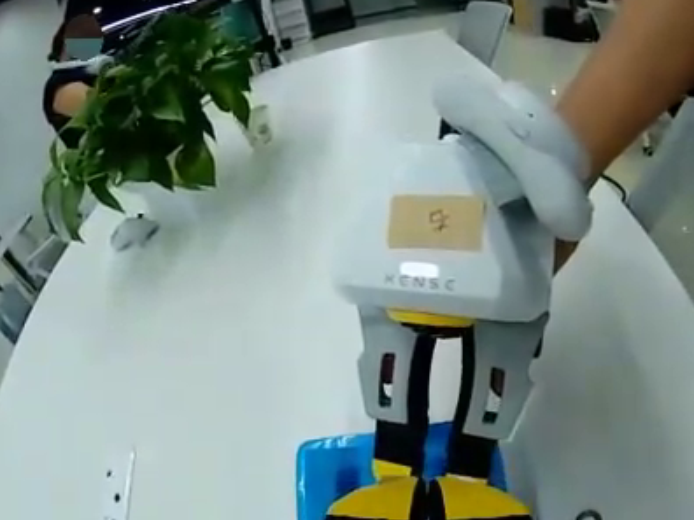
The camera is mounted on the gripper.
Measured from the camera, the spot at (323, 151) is 623 mm away.
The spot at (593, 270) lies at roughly 292 mm from the camera.
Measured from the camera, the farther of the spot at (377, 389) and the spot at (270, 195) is the spot at (270, 195).
